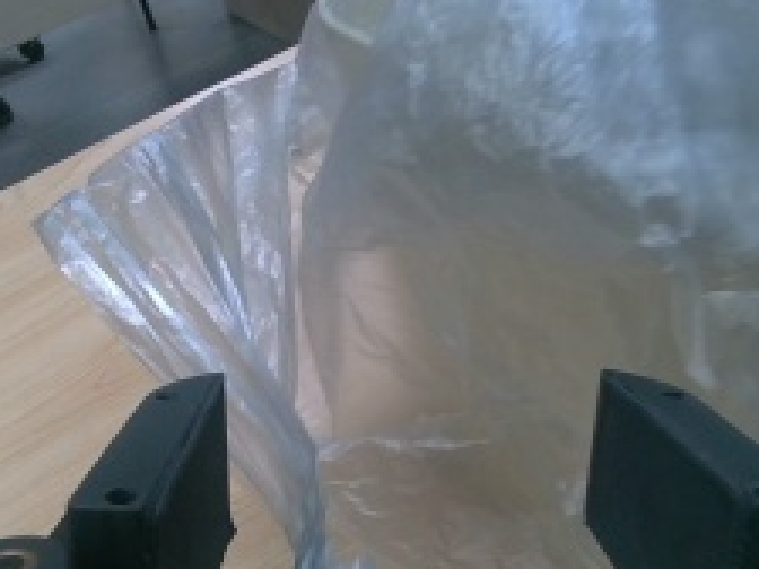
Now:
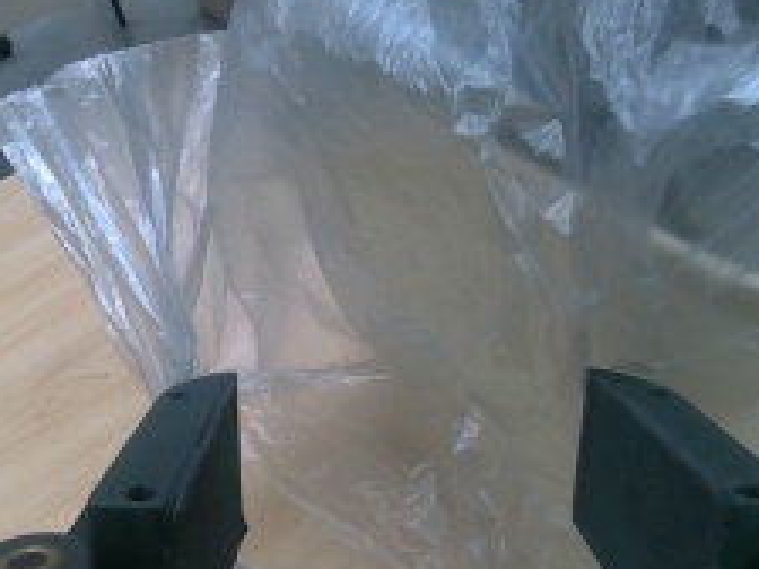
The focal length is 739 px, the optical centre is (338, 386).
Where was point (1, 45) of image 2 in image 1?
[34, 49]
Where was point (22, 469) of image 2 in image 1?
[82, 436]
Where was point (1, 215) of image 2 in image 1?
[54, 198]
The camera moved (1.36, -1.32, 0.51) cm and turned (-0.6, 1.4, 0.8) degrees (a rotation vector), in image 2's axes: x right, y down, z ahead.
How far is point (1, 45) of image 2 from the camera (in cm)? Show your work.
Same point in image 1: (34, 49)
Lens distortion: small
Without the rotation = (34, 49) rotated by (0.6, -1.4, -0.8) degrees = (6, 40)
Parallax in x = 6 - 1 = 5 px, too small to triangulate
Depth ~ 195.3 cm
